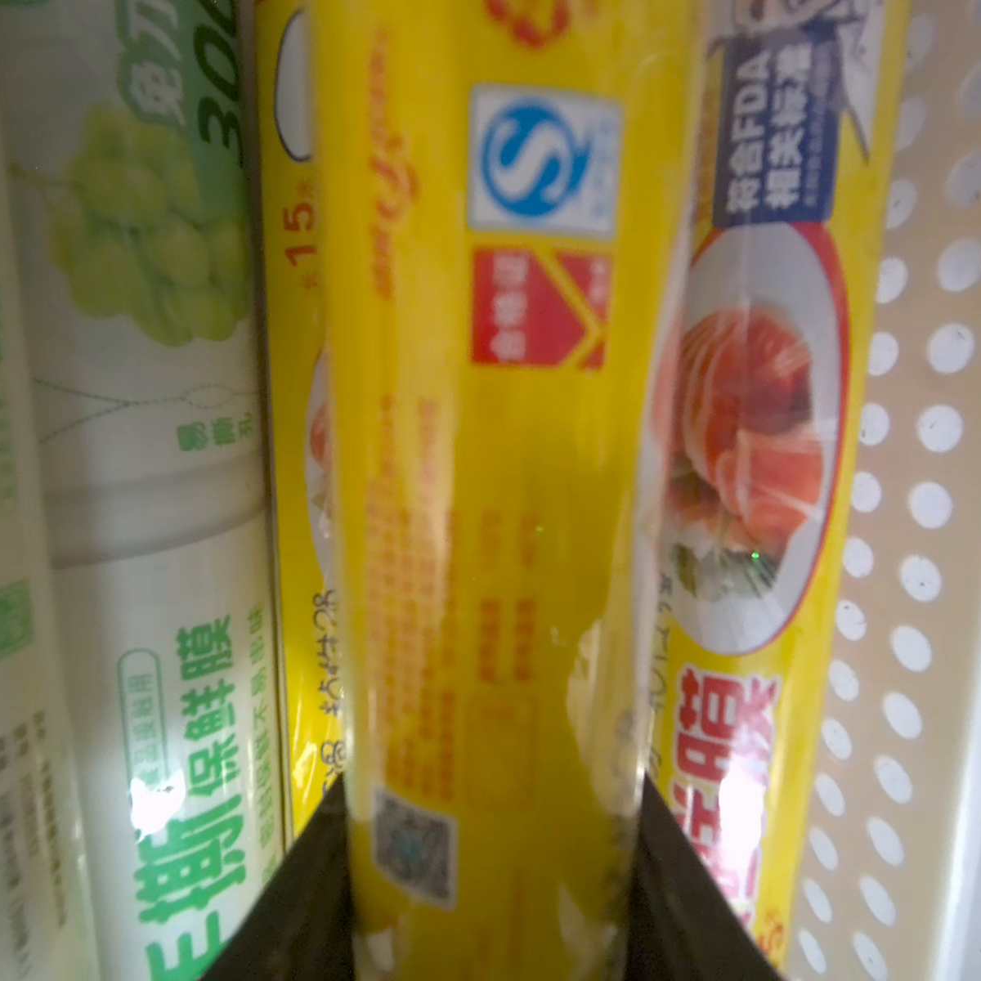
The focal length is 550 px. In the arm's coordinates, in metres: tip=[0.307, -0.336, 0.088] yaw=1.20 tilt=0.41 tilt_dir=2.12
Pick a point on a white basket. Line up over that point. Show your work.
White basket: at (915, 510)
Going straight down, the gripper lands at: (492, 797)
Error right in the image ≈ 0.099 m
Error up in the image ≈ 0.041 m
Image right, in the arm's axes = (cos(yaw), sin(yaw)) = (cos(1.20), sin(1.20)) = (0.362, 0.932)
Image up, in the arm's axes = (-sin(yaw), cos(yaw)) = (-0.932, 0.362)
Move = error right × image right + error up × image up = 0.099 × (0.362, 0.932) + 0.041 × (-0.932, 0.362) = (-0.002, 0.107) m
Target = tip + move = (0.307, -0.336) + (-0.002, 0.107) = (0.305, -0.229) m
Distance to move = √((-0.002)² + 0.107²) = 0.107 m
Already lined up (within 0.02 m)? 0.107 ≥ 0.02, so no
